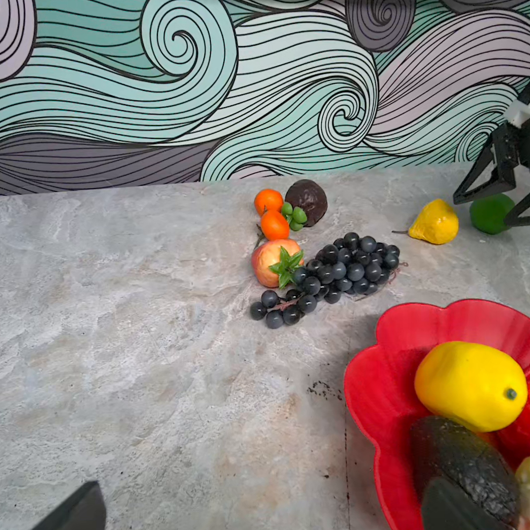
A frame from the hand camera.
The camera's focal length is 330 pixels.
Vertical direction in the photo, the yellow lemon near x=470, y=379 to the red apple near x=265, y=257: up.
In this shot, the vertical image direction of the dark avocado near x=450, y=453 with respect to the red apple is down.
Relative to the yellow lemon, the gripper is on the left.
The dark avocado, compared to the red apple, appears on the right side in the image.
